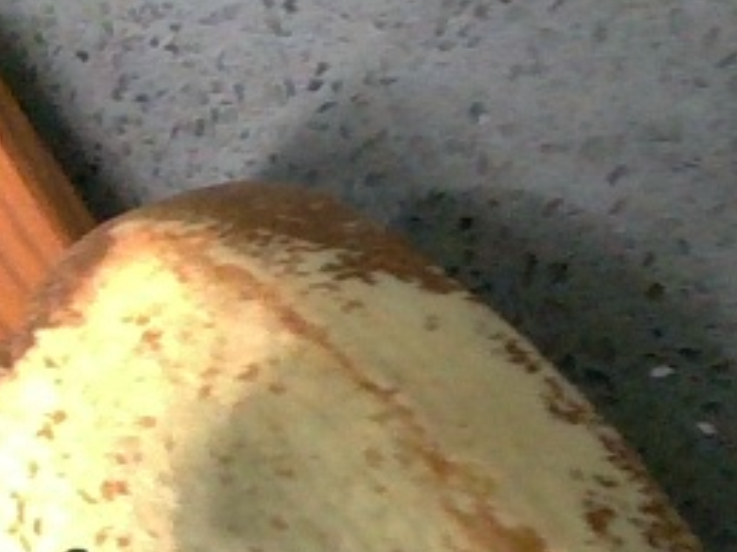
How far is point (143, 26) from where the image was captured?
16.4 cm

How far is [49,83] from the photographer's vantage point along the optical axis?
0.176 meters

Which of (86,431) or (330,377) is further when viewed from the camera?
(86,431)

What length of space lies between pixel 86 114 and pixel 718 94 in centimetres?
9.6

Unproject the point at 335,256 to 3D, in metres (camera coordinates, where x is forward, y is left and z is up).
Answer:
(0.102, 0.003, 0.002)

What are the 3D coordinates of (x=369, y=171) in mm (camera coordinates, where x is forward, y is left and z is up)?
(142, 0, 13)

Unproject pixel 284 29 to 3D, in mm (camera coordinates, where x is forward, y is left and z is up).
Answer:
(149, 11, 32)

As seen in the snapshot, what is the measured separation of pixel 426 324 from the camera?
98 millimetres

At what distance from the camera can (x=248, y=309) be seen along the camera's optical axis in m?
0.101

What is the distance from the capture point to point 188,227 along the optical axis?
0.356 ft

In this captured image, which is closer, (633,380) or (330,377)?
(330,377)

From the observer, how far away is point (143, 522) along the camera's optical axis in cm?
11.7

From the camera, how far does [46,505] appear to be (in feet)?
0.426

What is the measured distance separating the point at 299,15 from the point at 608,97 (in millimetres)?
45

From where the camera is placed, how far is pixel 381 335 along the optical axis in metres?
0.096

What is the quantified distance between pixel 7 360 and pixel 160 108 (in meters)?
0.048

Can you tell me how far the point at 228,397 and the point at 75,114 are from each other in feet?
0.272

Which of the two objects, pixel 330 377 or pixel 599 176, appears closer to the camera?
pixel 330 377

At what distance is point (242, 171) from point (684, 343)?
0.066 m

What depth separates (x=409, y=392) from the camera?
92 mm

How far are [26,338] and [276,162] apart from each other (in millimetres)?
41
